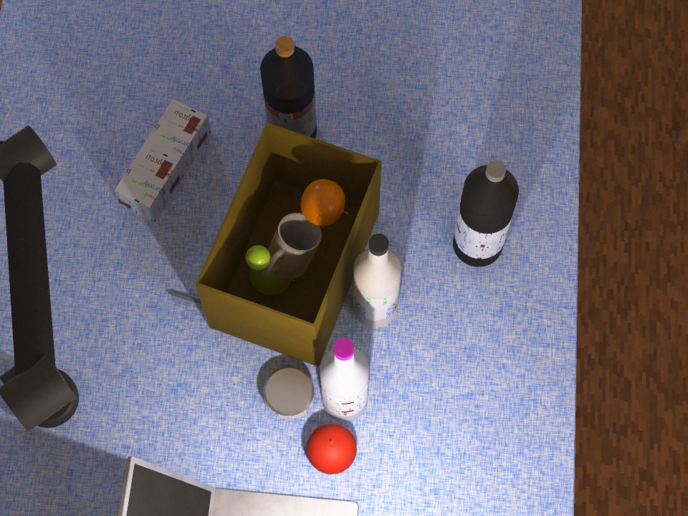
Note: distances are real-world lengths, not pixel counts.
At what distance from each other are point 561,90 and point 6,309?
3.510 ft

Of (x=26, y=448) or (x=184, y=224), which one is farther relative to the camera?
(x=184, y=224)

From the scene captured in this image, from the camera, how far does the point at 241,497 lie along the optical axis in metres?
2.11

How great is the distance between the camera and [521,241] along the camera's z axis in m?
2.28

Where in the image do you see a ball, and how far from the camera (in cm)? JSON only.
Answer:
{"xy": [258, 257], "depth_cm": 207.1}

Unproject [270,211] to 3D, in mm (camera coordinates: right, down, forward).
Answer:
(-130, -82, 2303)

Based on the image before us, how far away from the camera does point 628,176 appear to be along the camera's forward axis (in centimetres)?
335.2

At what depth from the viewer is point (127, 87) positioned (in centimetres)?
239.7

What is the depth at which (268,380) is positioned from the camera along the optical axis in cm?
216.0

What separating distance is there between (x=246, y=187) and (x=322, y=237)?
0.22m

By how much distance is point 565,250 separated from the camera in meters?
2.28

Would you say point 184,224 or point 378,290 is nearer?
point 378,290

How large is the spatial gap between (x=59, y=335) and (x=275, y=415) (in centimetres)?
40.0

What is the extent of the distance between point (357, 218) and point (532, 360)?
1.334ft

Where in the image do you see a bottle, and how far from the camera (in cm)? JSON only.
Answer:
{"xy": [344, 381], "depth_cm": 197.5}

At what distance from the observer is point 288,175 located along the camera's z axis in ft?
7.49

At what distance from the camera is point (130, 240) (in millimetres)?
2288

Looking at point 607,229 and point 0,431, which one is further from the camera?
point 607,229

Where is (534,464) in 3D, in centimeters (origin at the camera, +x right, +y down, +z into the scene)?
(31.4, 34.0, 214.3)
